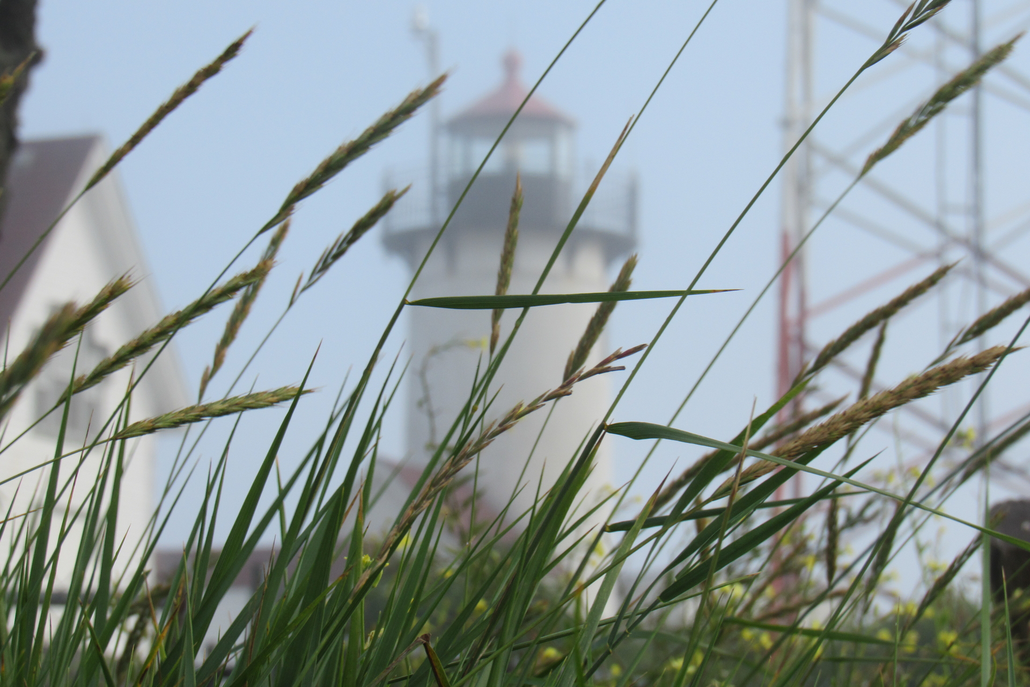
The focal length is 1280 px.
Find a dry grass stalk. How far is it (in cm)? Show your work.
Pixel: (873, 410)
Endpoints: (712, 496), (1004, 346)
Size in the image = √((1004 - 712)² + (496 - 346)²) = 328 px
Physical size ≈ 16.0 cm
Depth = focal length × physical size / size in the image = 1280 × 16.0 / 328 = 62.4 cm
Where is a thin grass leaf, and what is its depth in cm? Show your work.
Pixel: (553, 298)
Endpoints: (408, 304), (735, 289)
Size in the image = √((735 - 408)² + (304 - 289)²) = 327 px
Physical size ≈ 16.0 cm
Depth = focal length × physical size / size in the image = 1280 × 16.0 / 327 = 62.6 cm
